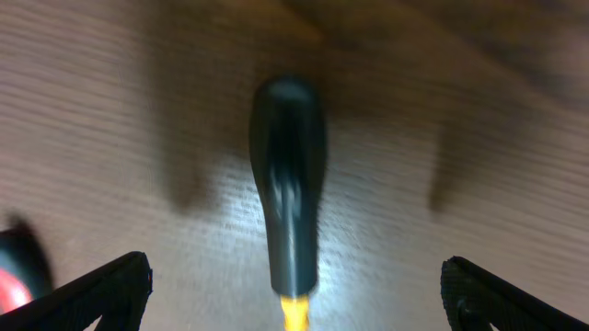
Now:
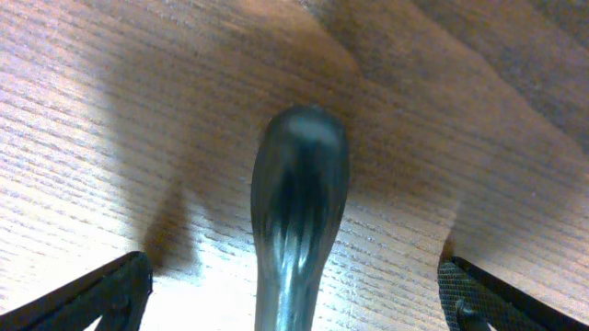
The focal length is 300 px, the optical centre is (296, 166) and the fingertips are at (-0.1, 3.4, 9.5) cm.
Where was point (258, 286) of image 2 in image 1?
[266, 229]
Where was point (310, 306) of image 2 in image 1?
[314, 243]
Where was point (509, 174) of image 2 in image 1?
[472, 114]
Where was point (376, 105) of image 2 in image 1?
[344, 68]
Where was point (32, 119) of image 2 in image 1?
[78, 96]
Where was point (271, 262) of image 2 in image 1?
[273, 208]
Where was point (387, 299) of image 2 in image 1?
[385, 240]
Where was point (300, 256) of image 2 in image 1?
[295, 201]
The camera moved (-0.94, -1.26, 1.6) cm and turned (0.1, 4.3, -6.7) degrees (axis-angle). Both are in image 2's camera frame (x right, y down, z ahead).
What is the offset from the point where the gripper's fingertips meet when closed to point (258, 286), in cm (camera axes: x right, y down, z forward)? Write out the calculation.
Same point in image 1: (266, 229)
Lens distortion: small
Corrected for the turn = (266, 229) rotated by (-0.1, -4.3, 6.7) degrees = (236, 225)
Shift in y = 225 - 286 = -61 px
Pixels from centre = 225 - 166 = 59 px
Depth = (focal length × move down - pixels from centre × move ahead) / shift = (300 × (-1.26) - 59 × 1.6) / (-61) = (-378 - 94.4) / (-61) = -472.4 / (-61) = 7.7 cm
Right of the camera = (x - centre x) × depth / focal length = (258 - 296) × 7.7 / 300 = -1.0 cm
Down from the camera = (y - centre y) × depth / focal length = (286 - 166) × 7.7 / 300 = 3.1 cm
From the fingertips = (right, down, depth) - fingertips = (-1.0, 3.1, 7.7) - (-0.1, 3.4, 9.5) = (-0.9, -0.3, -1.8) cm
Between the fingers? yes
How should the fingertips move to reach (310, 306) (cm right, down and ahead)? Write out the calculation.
Same point in image 1: (314, 243)
Lens distortion: small
Corrected for the turn = (314, 243) rotated by (-0.1, -4.3, 6.7) degrees = (282, 244)
Shift in y = 244 - 306 = -62 px
Pixels from centre = 244 - 166 = 78 px
Depth = (focal length × move down - pixels from centre × move ahead) / shift = (300 × (-1.26) - 78 × 1.6) / (-62) = (-378 - 124.8) / (-62) = -502.8 / (-62) = 8.1 cm
Right of the camera = (x - centre x) × depth / focal length = (310 - 296) × 8.1 / 300 = 0.4 cm
Down from the camera = (y - centre y) × depth / focal length = (306 - 166) × 8.1 / 300 = 3.8 cm
From the fingertips = (right, down, depth) - fingertips = (0.4, 3.8, 8.1) - (-0.1, 3.4, 9.5) = (0.5, 0.4, -1.4) cm
Between the fingers? yes
